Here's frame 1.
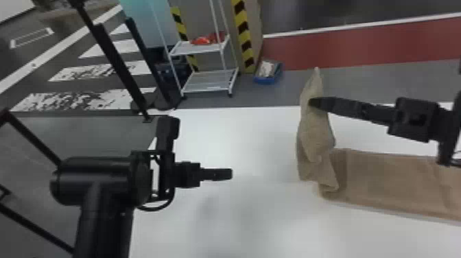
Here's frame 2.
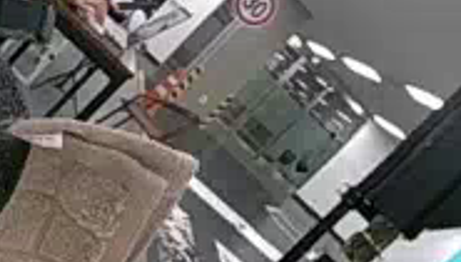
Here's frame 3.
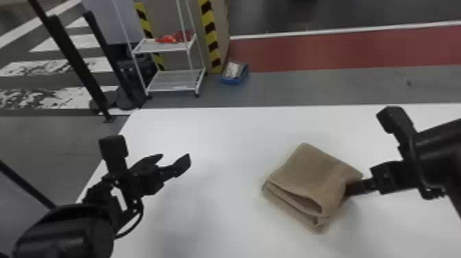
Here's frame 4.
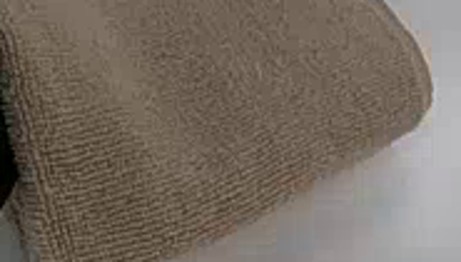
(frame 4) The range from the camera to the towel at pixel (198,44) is 0.8 feet.
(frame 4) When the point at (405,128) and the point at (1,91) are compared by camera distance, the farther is the point at (405,128).
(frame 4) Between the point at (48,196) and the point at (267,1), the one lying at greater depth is the point at (267,1).
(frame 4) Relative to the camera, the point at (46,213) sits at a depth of 0.6 feet.
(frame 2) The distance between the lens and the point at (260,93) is 25.1 feet.
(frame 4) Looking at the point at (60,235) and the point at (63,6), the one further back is the point at (63,6).
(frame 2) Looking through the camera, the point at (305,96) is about 25.2 feet away.
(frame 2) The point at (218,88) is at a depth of 24.9 feet.
